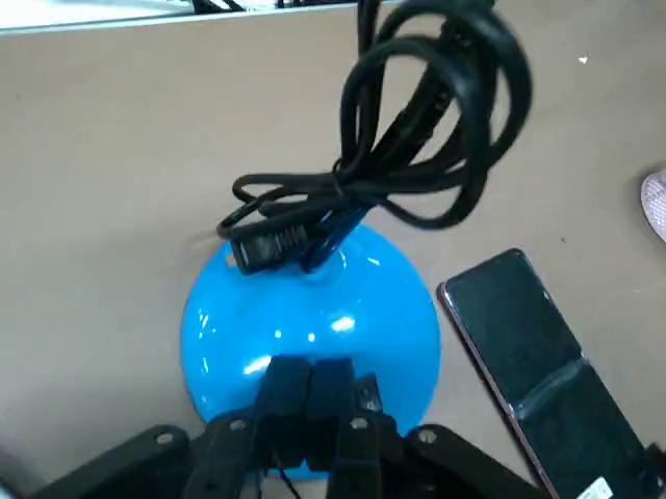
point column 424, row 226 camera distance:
9.5 cm
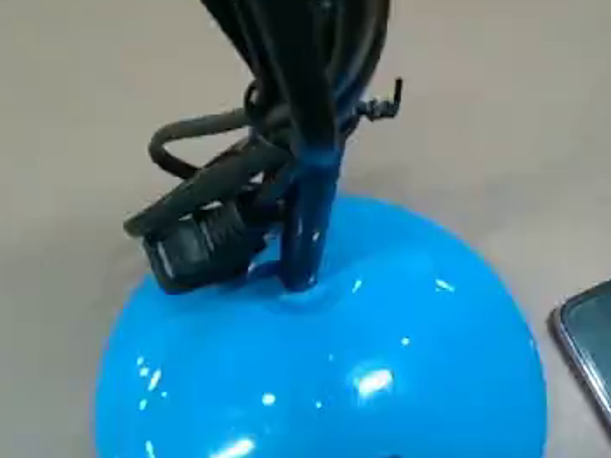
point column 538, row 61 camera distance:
27.7 cm
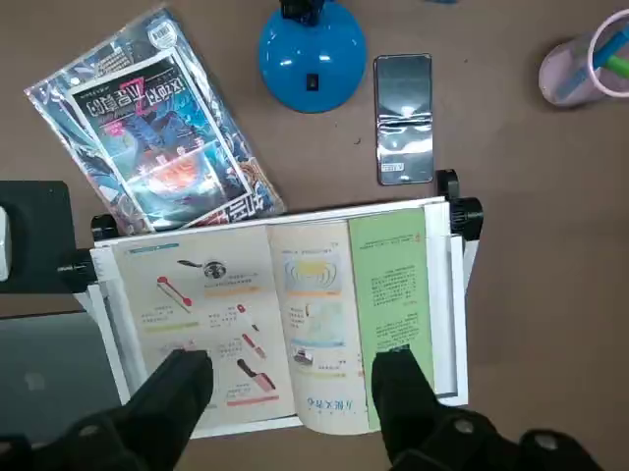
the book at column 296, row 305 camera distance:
40.8 cm
